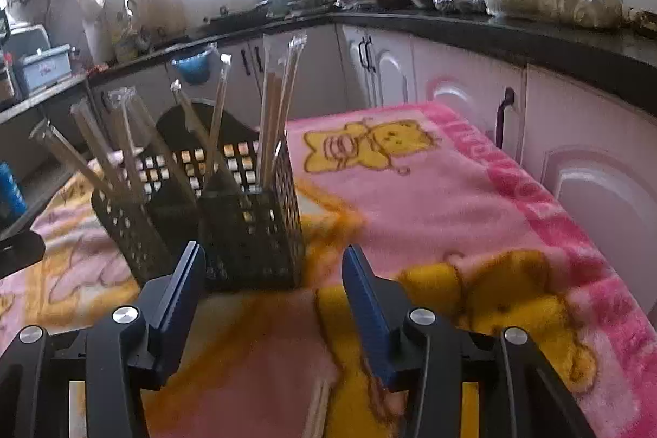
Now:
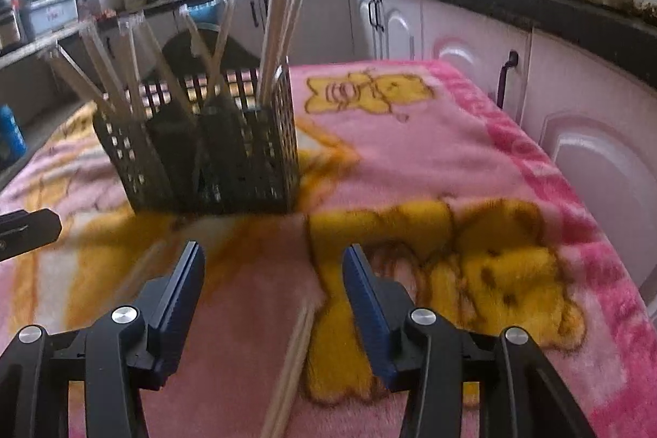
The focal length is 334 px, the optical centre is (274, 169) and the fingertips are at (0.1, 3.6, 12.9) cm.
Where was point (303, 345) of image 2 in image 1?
[320, 421]
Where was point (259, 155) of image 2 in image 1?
[263, 234]
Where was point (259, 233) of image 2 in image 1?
[268, 310]
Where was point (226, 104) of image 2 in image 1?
[226, 180]
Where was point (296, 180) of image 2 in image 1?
[301, 251]
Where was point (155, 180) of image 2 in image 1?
[159, 259]
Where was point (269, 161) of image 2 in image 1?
[274, 239]
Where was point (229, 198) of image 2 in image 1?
[235, 276]
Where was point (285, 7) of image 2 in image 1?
[282, 85]
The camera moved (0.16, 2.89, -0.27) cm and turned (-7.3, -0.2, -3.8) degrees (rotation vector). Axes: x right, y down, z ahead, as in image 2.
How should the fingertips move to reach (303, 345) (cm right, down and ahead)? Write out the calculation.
Match in image 1: (320, 421)
Lens distortion: too large to triangulate
Estimated depth ≈ 18.6 cm
Right of the camera ≈ 1.8 cm
Down from the camera ≈ 10.9 cm
Offset = (right, down, depth) - fingertips = (1.8, 10.9, 18.6) - (0.1, 3.6, 12.9) = (1.7, 7.3, 5.7) cm
If I closed now, would that point be between the fingertips? no
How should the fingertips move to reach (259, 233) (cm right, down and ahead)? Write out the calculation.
Match in image 1: (268, 310)
Lens distortion: too large to triangulate
Estimated depth ≈ 27.0 cm
Right of the camera = (x - centre x) · depth / focal length = (259 - 274) · 27.0 / 334 = -1.2 cm
Down from the camera = (y - centre y) · depth / focal length = (233 - 169) · 27.0 / 334 = 5.2 cm
Offset = (right, down, depth) - fingertips = (-1.2, 5.2, 27.0) - (0.1, 3.6, 12.9) = (-1.3, 1.6, 14.1) cm
If I closed now, would that point be between the fingertips? no
